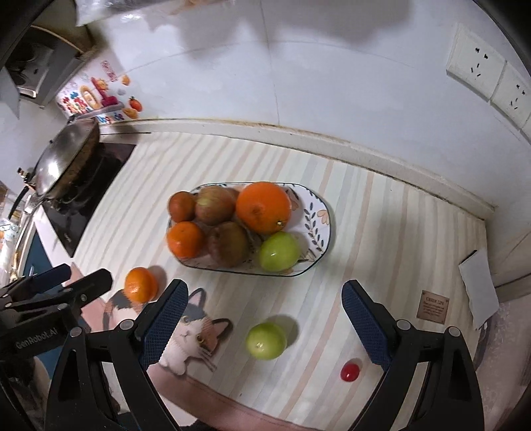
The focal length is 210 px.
Q: Of the oval plate and the loose green apple, which has the smaller depth?
A: the loose green apple
Q: how wide would u say the large orange is
In cm, please. Round it.
A: approximately 8 cm
Q: How far is the oval plate at pixel [320, 219] located from the large orange at pixel [264, 207] (cm)? Round it.
A: approximately 10 cm
Q: The loose green apple at pixel [266, 341] from the small cherry tomato at pixel [350, 371], distance (cm)? Round it.
A: approximately 14 cm
